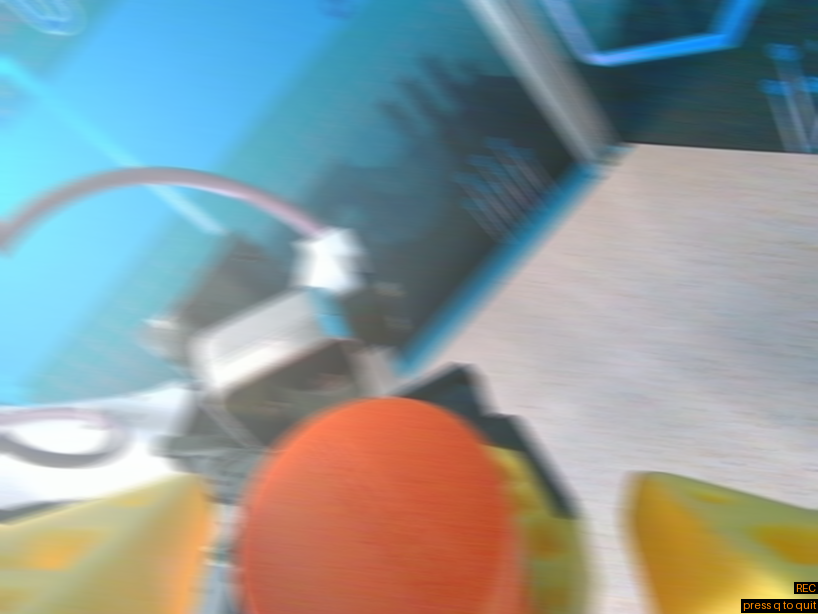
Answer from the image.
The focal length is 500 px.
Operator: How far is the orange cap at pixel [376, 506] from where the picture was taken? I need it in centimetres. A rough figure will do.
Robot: 8 cm
